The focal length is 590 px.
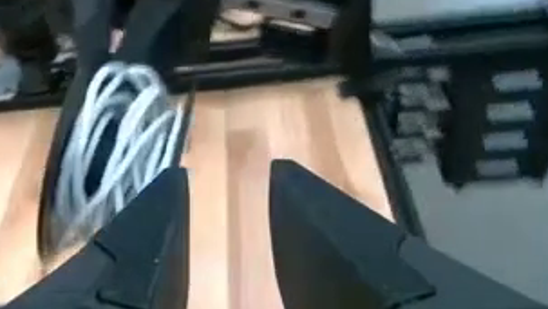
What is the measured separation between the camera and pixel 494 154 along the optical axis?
2.465 feet

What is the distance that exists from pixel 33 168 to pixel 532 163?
58.2 centimetres

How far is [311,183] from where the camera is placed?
0.317ft

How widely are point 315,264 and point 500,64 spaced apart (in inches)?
25.61

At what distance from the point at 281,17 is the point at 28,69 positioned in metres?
0.509

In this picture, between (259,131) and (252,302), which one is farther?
(259,131)

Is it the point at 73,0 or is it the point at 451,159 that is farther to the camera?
the point at 451,159

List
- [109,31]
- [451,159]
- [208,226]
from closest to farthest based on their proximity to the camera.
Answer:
1. [109,31]
2. [208,226]
3. [451,159]

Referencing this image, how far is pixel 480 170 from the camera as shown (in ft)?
2.517

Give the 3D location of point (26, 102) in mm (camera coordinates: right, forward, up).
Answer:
(-298, 666, 62)

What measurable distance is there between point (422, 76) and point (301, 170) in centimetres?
61.1

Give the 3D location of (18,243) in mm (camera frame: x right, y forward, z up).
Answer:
(-240, 530, -85)

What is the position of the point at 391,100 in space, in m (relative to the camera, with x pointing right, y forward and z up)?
(0.124, 0.664, 0.061)

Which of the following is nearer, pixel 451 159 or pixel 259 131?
pixel 259 131

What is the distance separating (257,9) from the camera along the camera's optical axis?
247 millimetres

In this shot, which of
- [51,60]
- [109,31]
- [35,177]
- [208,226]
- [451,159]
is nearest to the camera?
[109,31]

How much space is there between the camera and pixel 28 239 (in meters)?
0.531

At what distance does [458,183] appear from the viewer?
0.779m

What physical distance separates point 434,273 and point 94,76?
0.471 ft

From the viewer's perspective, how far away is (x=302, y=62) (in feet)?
0.901

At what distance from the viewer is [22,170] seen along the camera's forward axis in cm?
59.9

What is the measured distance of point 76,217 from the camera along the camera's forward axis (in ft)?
0.521

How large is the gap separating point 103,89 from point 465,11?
24.85 inches
